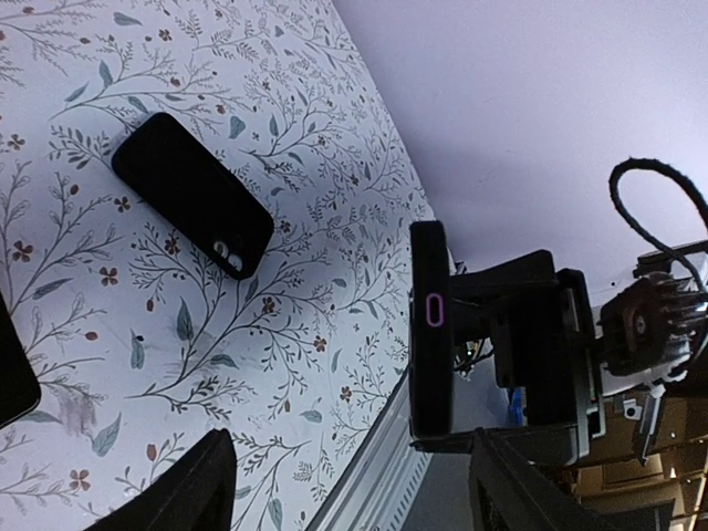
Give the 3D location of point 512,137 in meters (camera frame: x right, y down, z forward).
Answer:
(0.324, -0.246, 0.681)

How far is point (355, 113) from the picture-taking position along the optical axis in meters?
0.59

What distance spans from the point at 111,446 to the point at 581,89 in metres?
0.84

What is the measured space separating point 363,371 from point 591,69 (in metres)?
0.68

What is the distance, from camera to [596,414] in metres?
0.16

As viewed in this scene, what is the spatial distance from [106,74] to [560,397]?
15.37 inches

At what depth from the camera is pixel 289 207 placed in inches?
15.38

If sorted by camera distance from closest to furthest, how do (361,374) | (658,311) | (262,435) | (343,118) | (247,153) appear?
(658,311) → (262,435) → (247,153) → (361,374) → (343,118)

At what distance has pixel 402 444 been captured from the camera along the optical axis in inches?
17.25

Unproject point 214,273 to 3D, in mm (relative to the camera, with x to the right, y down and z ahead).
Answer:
(-109, 11, 289)

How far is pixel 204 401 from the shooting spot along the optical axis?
248 mm

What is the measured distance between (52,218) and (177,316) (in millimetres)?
114

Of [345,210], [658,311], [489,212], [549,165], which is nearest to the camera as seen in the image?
[658,311]

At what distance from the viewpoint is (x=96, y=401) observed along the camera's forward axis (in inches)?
7.25

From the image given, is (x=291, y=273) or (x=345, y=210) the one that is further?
(x=345, y=210)

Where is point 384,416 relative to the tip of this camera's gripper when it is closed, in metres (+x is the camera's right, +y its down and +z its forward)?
(0.040, 0.135, 0.331)

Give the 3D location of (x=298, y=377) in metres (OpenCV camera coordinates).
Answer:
(-0.048, 0.107, 0.332)

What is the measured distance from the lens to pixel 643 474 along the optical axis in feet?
10.53

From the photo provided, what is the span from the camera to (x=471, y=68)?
26.08 inches

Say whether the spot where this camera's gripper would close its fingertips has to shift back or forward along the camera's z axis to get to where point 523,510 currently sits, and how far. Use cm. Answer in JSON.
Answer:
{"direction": "back", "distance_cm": 3.5}

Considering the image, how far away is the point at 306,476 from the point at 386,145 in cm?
55.0

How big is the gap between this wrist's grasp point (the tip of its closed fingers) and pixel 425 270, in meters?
0.06

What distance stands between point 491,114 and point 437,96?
4.63 inches

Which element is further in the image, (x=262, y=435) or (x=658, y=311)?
(x=262, y=435)

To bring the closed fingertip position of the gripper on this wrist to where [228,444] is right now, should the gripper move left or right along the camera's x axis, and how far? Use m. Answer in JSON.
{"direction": "left", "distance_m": 0.034}

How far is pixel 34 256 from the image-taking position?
0.17 m

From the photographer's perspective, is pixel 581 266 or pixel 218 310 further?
pixel 581 266
